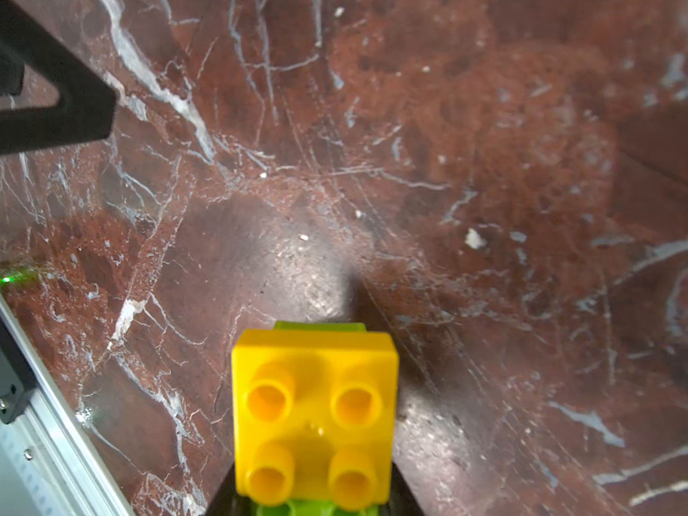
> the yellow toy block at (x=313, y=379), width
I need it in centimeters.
3.5 centimeters.
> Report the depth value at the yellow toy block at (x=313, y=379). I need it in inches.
3.0 inches.
